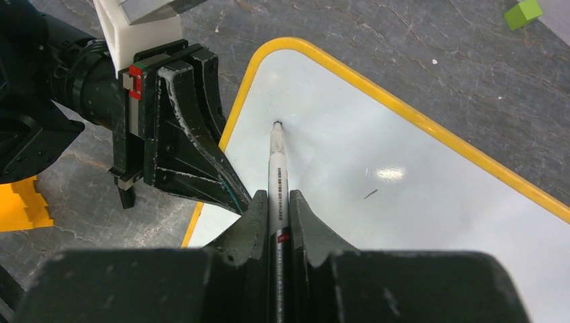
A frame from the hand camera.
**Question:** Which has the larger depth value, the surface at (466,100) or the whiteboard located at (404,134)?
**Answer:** the surface at (466,100)

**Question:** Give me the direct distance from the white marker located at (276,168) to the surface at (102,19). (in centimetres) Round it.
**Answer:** 11 cm

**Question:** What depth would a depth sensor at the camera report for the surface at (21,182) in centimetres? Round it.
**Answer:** 32 cm

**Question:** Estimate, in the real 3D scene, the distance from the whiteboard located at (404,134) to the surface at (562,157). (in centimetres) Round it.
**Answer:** 37 cm

